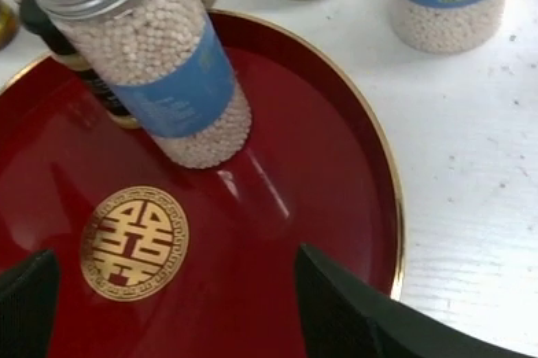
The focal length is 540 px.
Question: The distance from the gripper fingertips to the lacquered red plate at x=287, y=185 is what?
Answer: 16.1 cm

